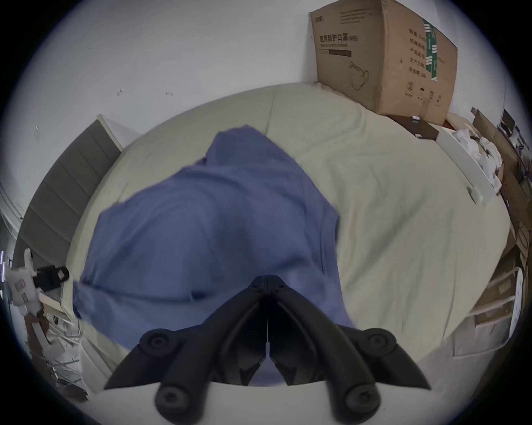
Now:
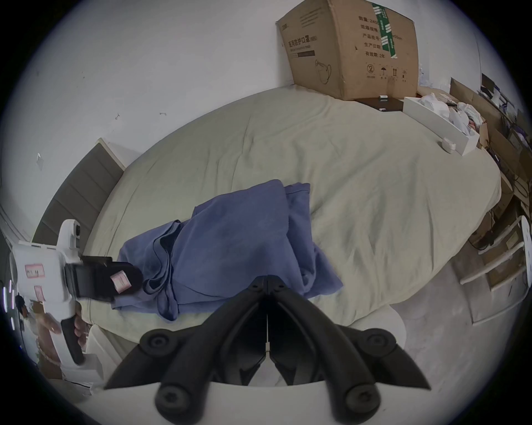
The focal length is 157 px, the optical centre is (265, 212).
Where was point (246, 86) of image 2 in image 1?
[265, 76]
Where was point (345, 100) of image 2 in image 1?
[378, 114]
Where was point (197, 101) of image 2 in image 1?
[208, 85]
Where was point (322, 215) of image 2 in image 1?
[362, 282]
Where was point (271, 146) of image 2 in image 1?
[300, 162]
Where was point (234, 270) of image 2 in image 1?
hidden
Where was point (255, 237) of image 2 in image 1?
hidden
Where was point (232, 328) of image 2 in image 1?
on the gripper
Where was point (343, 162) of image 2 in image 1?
[387, 205]
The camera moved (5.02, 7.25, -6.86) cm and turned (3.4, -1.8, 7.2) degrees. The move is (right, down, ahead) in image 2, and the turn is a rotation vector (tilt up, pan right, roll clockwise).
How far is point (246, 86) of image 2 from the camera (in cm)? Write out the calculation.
Match in image 1: (265, 76)
Lens distortion: too large to triangulate
Depth: about 81.5 cm
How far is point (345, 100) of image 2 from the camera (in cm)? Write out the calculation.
Match in image 1: (378, 114)
Lens distortion: too large to triangulate
Depth: about 47.0 cm
